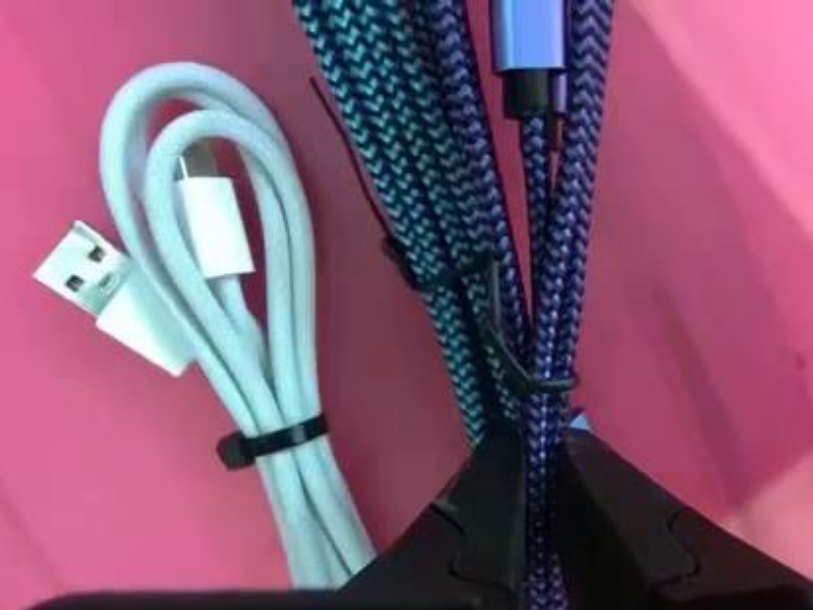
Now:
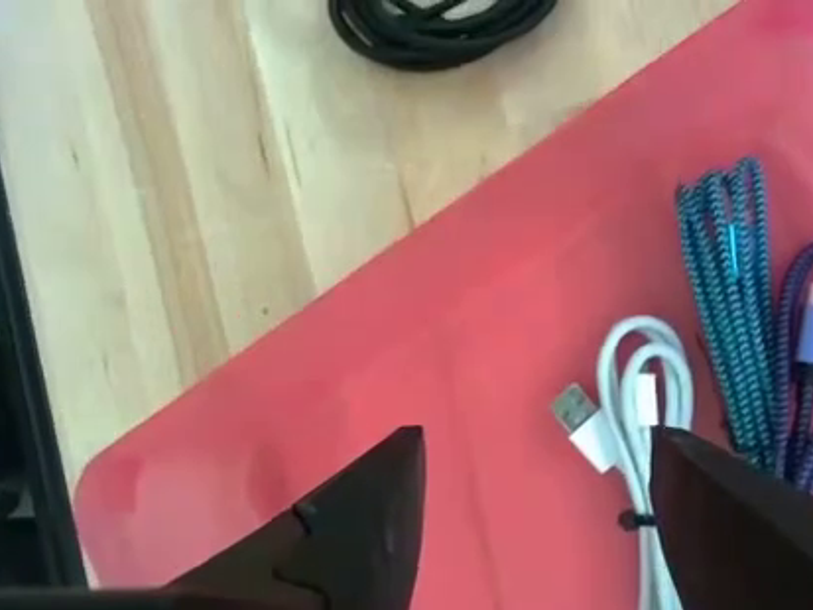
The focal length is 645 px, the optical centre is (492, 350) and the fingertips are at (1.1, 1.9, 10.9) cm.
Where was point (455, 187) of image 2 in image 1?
out of view
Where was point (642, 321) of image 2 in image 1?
[173, 74]
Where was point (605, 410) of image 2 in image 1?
[139, 263]
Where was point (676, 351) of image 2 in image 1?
[253, 122]
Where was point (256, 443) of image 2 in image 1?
out of view
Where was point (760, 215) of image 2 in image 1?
out of view
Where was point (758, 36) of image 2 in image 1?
out of view
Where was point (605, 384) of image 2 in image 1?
[125, 212]
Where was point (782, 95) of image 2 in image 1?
out of view
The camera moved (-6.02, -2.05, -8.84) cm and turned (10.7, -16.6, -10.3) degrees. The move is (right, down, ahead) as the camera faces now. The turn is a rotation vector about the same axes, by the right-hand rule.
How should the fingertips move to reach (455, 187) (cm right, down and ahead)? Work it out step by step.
Match in image 1: out of view, so can't triangulate
Estimated depth ≈ 23.6 cm
Right of the camera = (x - centre x) × depth / focal length = (455 - 492) × 23.6 / 645 = -1.4 cm
Down from the camera = (y - centre y) × depth / focal length = (187 - 350) × 23.6 / 645 = -6.0 cm
From the fingertips = (right, down, depth) - fingertips = (-1.4, -6.0, 23.6) - (1.1, 1.9, 10.9) = (-2.5, -7.9, 12.7) cm
Between the fingers? no
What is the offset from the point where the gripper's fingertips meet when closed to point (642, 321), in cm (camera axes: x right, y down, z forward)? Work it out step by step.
Match in image 1: (173, 74)
Lens distortion: small
With the camera's turn undone = (173, 74) rotated by (-10.7, 16.6, 10.3) degrees = (428, 194)
Parallax in x = 428 - 642 = -214 px
Pixels from centre = 428 - 492 = -64 px
Depth = (focal length × move right - pixels from centre × move ahead) / parallax = (645 × (-6.02) - (-64) × (-8.84)) / (-214) = (-3882.9 - 565.76) / (-214) = -4448.66 / (-214) = 20.8 cm
Right of the camera = (x - centre x) × depth / focal length = (642 - 492) × 20.8 / 645 = 4.8 cm
Down from the camera = (y - centre y) × depth / focal length = (321 - 350) × 20.8 / 645 = -0.9 cm
From the fingertips = (right, down, depth) - fingertips = (4.8, -0.9, 20.8) - (1.1, 1.9, 10.9) = (3.7, -2.8, 9.9) cm
Between the fingers? no
